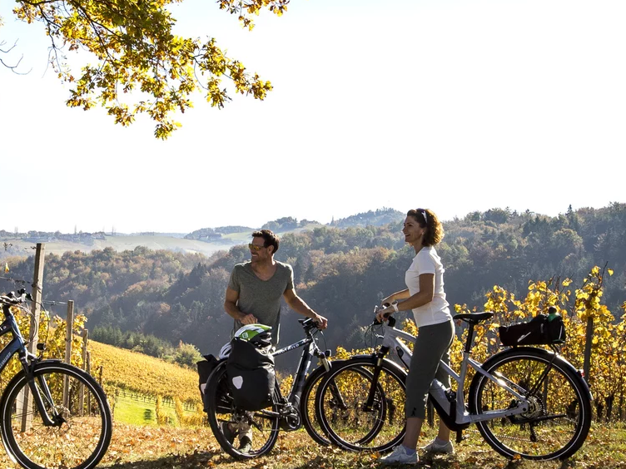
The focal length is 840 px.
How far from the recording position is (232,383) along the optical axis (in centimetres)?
568

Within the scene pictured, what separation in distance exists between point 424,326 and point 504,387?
0.72 m

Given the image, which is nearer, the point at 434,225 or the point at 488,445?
the point at 434,225

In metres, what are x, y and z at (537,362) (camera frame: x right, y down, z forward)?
(1.46, 0.85, 5.74)

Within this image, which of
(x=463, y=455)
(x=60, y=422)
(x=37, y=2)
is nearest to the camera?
(x=60, y=422)

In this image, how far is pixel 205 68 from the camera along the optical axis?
9618 millimetres

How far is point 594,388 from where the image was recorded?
64.4 feet

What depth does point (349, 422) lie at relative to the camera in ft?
21.6

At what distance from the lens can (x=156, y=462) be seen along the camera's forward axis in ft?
18.9

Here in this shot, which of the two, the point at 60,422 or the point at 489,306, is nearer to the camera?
the point at 60,422

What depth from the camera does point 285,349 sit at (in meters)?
5.94

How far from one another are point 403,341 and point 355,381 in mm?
487

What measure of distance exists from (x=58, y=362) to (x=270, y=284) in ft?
5.92

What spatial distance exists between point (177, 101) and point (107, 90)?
0.97 metres

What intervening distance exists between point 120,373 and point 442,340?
6358cm

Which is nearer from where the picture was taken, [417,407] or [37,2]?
[417,407]

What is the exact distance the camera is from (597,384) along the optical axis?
20638mm

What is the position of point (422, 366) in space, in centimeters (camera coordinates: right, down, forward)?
(68, 84, 547)

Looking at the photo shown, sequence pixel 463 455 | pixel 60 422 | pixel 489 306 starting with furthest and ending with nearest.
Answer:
1. pixel 489 306
2. pixel 463 455
3. pixel 60 422

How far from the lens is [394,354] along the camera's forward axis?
641 cm

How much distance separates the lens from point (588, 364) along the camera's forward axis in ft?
34.9

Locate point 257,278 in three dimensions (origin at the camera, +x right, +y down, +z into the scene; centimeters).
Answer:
(-41, 32, 605)

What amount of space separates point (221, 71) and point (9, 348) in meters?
5.48
